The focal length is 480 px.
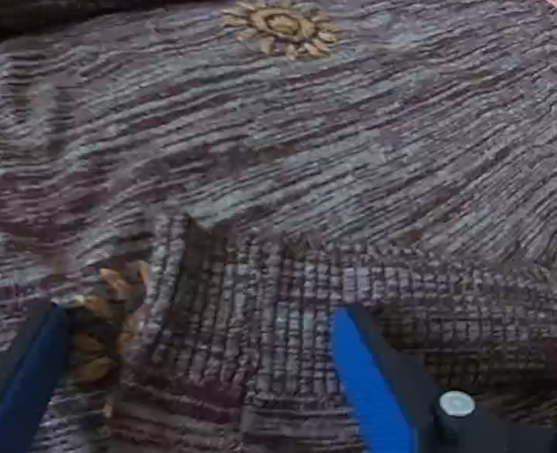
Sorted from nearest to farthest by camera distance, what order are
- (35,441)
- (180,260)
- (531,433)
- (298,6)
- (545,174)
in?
(531,433) < (35,441) < (180,260) < (545,174) < (298,6)

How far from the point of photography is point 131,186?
14.1cm

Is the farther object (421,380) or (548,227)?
(548,227)

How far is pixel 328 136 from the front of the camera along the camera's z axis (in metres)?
0.176

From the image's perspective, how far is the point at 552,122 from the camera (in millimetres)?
227

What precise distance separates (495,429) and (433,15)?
24.3cm

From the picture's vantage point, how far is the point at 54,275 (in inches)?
4.67

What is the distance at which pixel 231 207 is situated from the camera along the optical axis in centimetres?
14.7

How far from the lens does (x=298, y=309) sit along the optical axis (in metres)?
0.131

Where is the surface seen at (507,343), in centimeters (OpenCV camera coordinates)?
(7.1, 3.6, 13.0)

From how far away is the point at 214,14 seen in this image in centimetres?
20.3

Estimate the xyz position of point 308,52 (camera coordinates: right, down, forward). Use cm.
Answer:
(1.5, -7.7, 20.2)

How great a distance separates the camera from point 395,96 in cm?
19.9

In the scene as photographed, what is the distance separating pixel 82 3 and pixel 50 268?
128 mm

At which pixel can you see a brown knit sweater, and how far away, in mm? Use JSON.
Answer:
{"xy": [274, 141], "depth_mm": 167}

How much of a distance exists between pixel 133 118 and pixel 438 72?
15.0cm

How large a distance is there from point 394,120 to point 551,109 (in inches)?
4.76

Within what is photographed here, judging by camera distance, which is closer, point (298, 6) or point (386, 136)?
point (386, 136)
